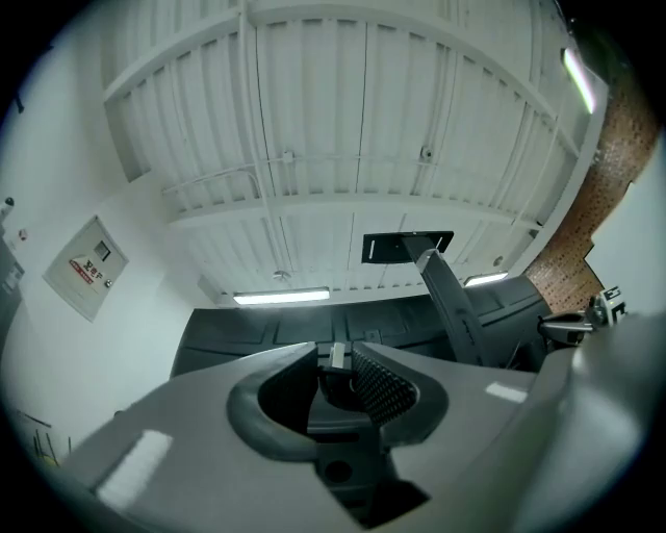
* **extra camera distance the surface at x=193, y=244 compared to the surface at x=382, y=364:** 152 centimetres
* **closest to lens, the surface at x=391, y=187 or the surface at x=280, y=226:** the surface at x=391, y=187
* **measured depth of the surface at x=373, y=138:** 101 centimetres
